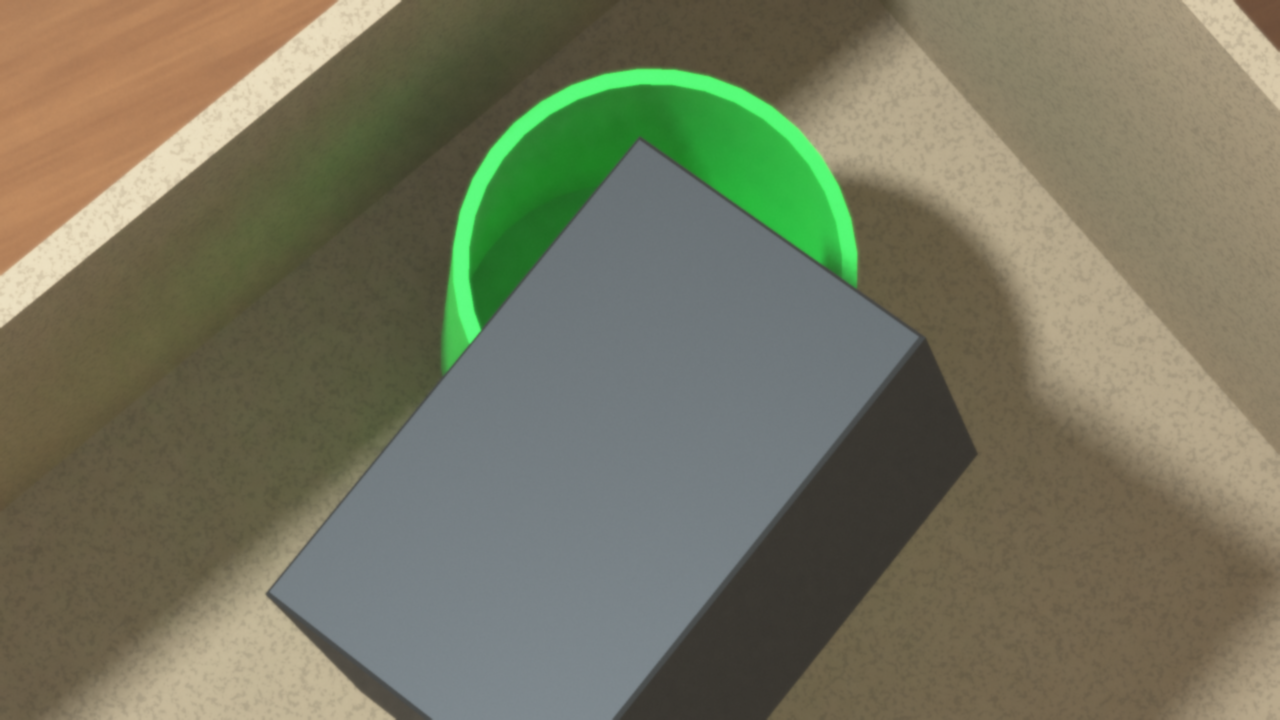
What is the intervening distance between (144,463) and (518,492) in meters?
0.19

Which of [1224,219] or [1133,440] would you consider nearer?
[1224,219]

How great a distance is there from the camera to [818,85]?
1.04 meters

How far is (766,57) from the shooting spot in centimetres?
103.6

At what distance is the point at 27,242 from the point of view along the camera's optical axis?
3.349 feet

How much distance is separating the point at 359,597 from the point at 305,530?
0.17 metres

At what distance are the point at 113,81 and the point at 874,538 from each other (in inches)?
9.32

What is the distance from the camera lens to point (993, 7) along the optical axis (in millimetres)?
972

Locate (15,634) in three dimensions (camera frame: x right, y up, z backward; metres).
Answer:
(-0.133, -0.058, -1.003)

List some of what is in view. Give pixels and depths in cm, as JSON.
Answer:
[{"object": "box", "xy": [636, 479], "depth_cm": 84.0}]

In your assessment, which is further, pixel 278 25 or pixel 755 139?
pixel 278 25

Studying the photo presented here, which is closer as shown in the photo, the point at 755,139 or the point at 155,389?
the point at 755,139

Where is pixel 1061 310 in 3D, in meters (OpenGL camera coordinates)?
(0.092, 0.011, -1.030)

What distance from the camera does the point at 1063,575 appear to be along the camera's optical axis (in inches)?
40.16

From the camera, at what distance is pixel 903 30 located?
1039mm

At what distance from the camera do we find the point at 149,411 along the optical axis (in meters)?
1.01

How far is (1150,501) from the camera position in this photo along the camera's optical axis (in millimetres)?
1024

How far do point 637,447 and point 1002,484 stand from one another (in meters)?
0.20
